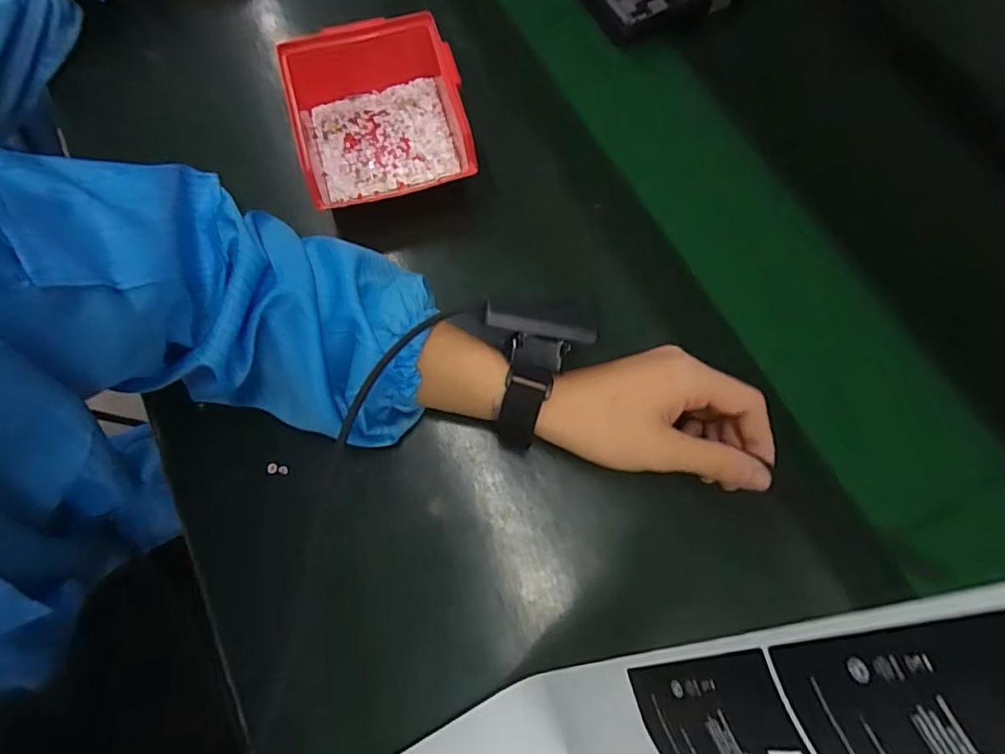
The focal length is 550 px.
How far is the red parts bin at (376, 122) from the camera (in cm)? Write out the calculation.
Opposite edges: (355, 21), (394, 198)
True size ≈ 14.0 cm
Size in pixels = sqrt((394 - 355)^2 + (198 - 21)^2) = 181 px
Distance = focal length * true size / size in pixels = 550 * 14.0 / 181 = 42.5 cm
